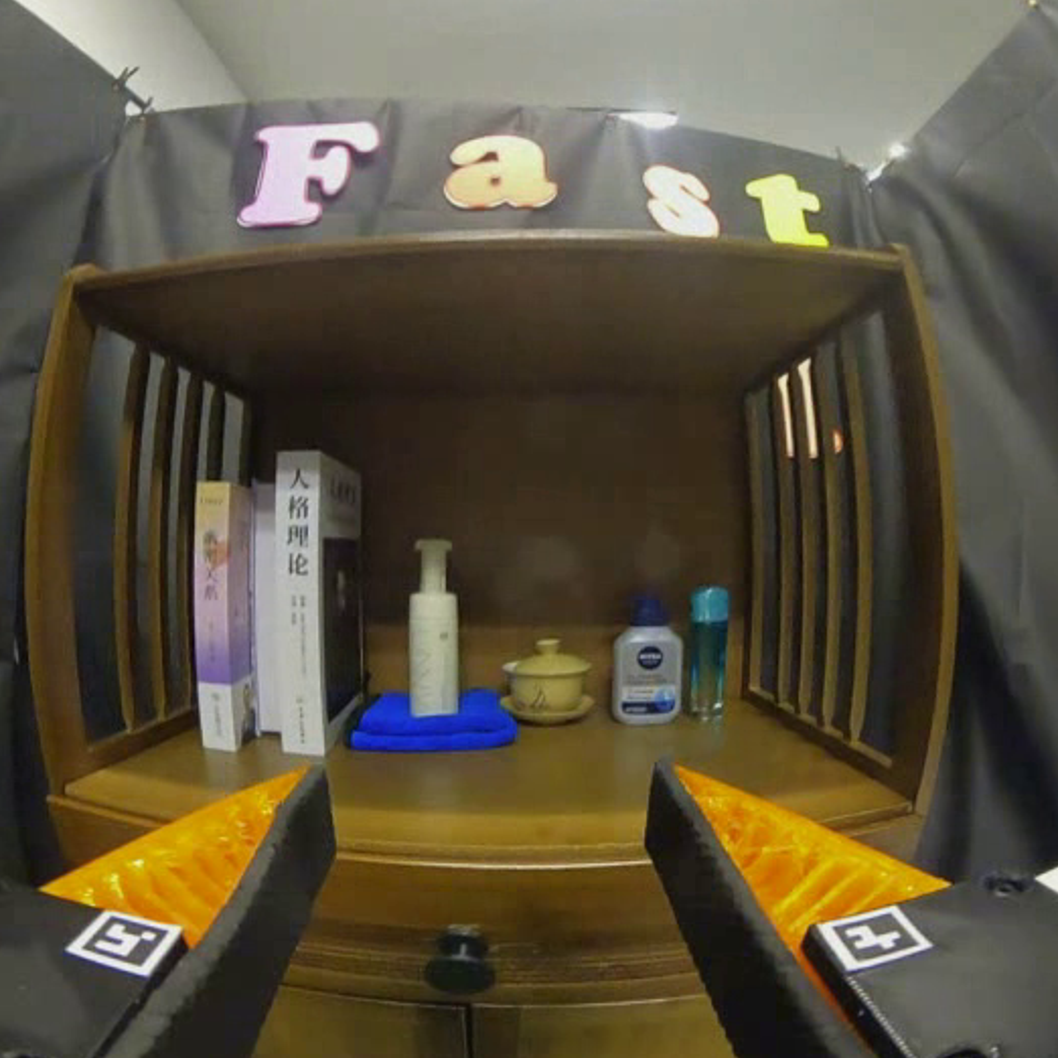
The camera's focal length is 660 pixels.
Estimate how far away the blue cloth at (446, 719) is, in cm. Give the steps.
True size ~ 12.4 cm
Opposite edges: (356, 724), (510, 717)
Size in pixels = sqrt((510 - 356)**2 + (724 - 717)**2) = 154 px
Depth = focal length * true size / size in pixels = 660 * 12.4 / 154 = 53.1 cm
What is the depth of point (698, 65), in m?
2.02
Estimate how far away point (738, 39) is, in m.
1.83
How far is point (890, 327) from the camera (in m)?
0.36
